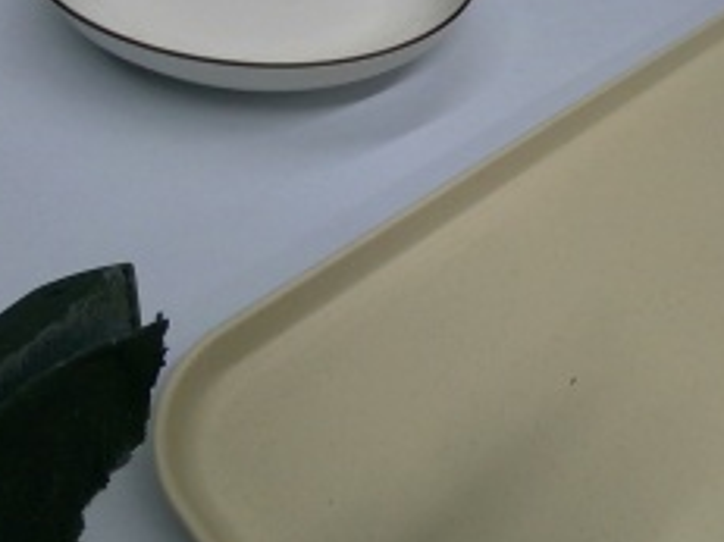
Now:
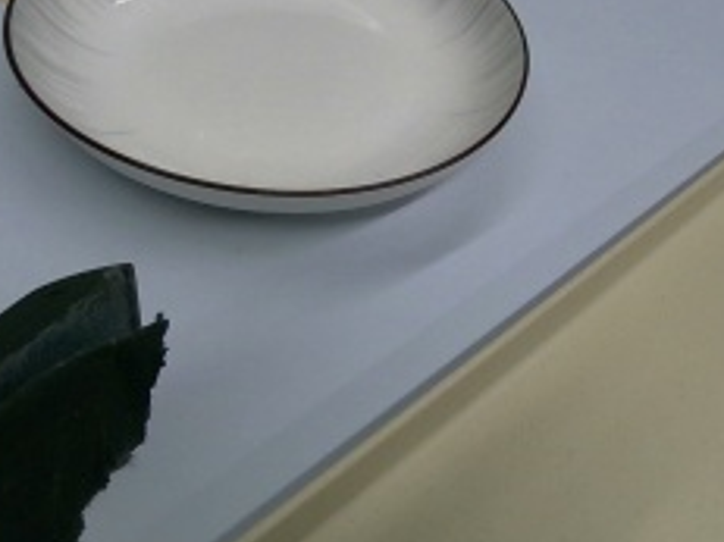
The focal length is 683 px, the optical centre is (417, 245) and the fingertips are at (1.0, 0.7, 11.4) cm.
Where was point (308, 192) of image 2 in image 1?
[294, 64]
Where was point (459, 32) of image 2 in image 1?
out of view
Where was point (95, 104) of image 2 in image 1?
[106, 13]
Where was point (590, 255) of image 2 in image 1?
[540, 128]
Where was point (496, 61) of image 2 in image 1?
out of view
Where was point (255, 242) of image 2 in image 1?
[248, 122]
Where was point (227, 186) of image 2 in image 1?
[225, 61]
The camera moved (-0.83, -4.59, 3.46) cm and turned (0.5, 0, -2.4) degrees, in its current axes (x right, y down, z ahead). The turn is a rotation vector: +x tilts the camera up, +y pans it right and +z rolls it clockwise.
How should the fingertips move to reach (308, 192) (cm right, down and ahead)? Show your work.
In image 1: (294, 64)
Lens distortion: small
With the camera's turn undone = (294, 64) rotated by (-0.5, 0, 2.4) degrees = (302, 65)
Shift in y = 65 - 192 = -127 px
Pixels from centre = 65 - 245 = -180 px
Depth = (focal length * move down - pixels from centre * move ahead) / shift = (683 * (-4.59) - (-180) * 3.46) / (-127) = (-3134.97 - (-622.8)) / (-127) = -2512.17 / (-127) = 19.8 cm
Right of the camera = (x - centre x) * depth / focal length = (308 - 417) * 19.8 / 683 = -3.2 cm
Down from the camera = (y - centre y) * depth / focal length = (192 - 245) * 19.8 / 683 = -1.5 cm
From the fingertips = (right, down, depth) - fingertips = (-3.2, -1.5, 19.8) - (1.0, 0.7, 11.4) = (-4.2, -2.2, 8.4) cm
Between the fingers? no
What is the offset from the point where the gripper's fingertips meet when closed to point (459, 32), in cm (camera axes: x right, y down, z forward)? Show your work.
In image 1: out of view, so can't triangulate
Depth by eye ~ 28.6 cm
Right of the camera = (x - centre x) * depth / focal length = (459 - 417) * 28.6 / 683 = 1.8 cm
Down from the camera = (y - centre y) * depth / focal length = (32 - 245) * 28.6 / 683 = -8.9 cm
From the fingertips = (right, down, depth) - fingertips = (1.8, -8.9, 28.6) - (1.0, 0.7, 11.4) = (0.8, -9.6, 17.2) cm
Between the fingers? no
